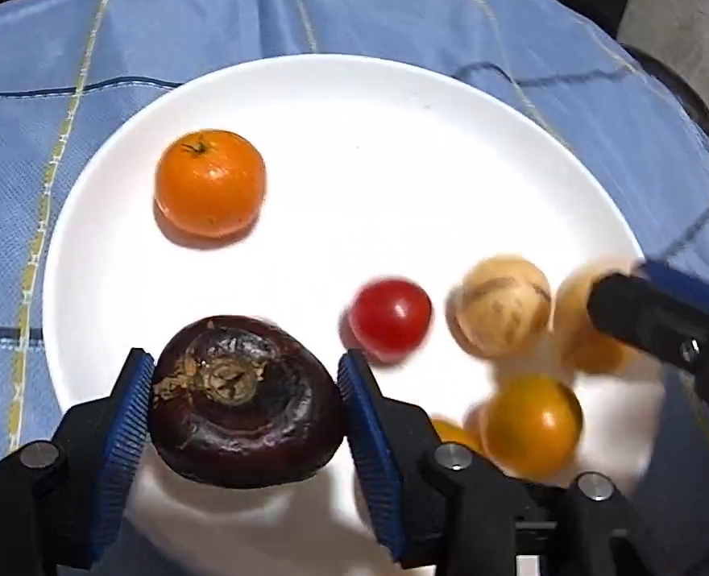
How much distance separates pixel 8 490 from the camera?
59mm

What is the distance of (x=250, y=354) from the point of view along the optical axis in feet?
0.36

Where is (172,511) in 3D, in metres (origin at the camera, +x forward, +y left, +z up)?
(0.124, 0.048, -0.065)

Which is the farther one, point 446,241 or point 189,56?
point 189,56

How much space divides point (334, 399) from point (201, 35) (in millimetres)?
279

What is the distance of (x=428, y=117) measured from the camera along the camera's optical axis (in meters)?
0.26

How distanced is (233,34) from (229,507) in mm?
288

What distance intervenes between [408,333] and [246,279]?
6.9 centimetres

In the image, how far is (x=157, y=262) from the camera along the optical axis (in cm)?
18.6

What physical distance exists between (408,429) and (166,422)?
0.166 ft

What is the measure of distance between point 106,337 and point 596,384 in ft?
0.65

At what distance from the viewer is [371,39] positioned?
31.4 centimetres

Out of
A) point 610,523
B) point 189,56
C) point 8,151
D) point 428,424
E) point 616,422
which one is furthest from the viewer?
point 189,56

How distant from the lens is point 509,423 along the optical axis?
15.3 cm

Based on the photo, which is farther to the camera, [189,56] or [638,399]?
[189,56]

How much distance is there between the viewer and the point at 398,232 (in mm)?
227

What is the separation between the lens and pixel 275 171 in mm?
225

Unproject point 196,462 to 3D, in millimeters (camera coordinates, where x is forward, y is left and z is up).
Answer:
(96, 31, -37)

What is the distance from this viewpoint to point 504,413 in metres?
0.16

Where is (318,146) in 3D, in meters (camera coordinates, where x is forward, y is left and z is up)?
(0.237, 0.016, 0.070)

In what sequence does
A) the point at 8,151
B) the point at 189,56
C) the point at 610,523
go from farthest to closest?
1. the point at 189,56
2. the point at 8,151
3. the point at 610,523

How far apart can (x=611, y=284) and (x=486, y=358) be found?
75 mm
